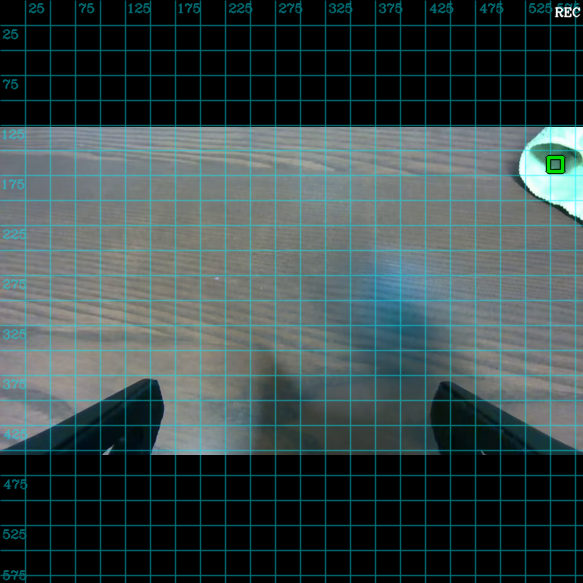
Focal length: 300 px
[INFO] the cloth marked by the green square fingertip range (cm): 30.2
